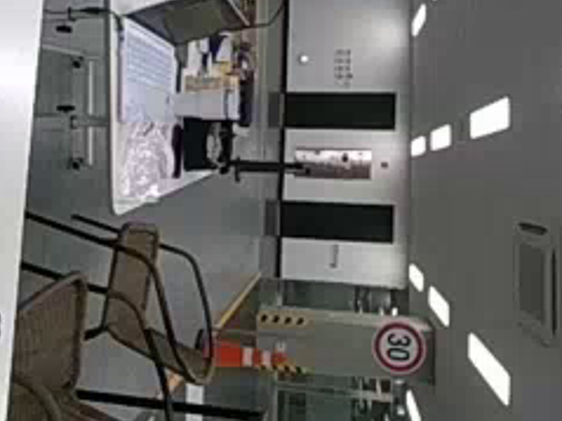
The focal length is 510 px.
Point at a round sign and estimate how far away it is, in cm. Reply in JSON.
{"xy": [398, 344], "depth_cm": 445.7}
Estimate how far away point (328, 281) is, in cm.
1004.8
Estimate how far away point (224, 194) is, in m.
6.318
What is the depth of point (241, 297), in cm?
718.7
